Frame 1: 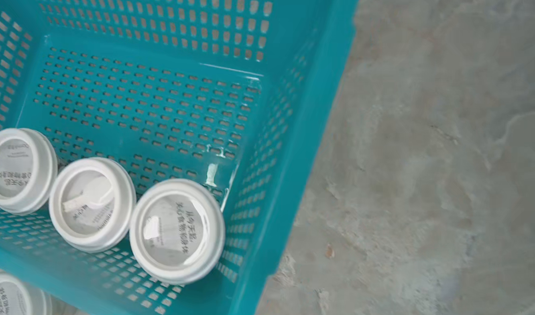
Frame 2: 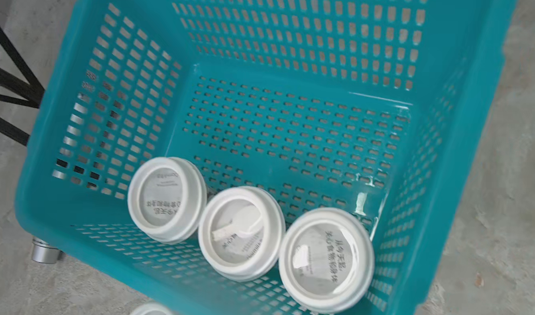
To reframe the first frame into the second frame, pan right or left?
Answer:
left
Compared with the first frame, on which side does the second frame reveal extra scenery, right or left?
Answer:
left
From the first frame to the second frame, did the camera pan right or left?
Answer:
left
